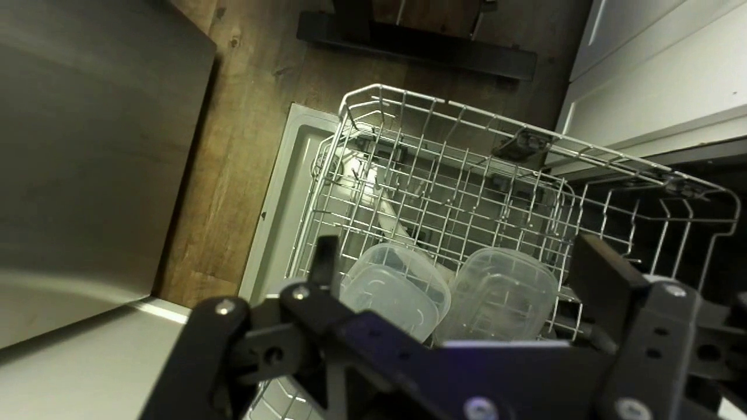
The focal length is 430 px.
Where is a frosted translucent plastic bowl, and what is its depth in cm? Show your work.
Position in the image: (504, 286)
Opposite edges: (452, 295), (557, 292)
Size in the image = sqrt((557 - 452)^2 + (295 - 292)^2) = 105 px
Actual size: about 15.4 cm
Distance = focal length * actual size / size in the image = 430 * 15.4 / 105 = 63.1 cm
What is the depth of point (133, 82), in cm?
93.8
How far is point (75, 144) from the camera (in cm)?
82.3
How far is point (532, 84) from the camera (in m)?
1.281
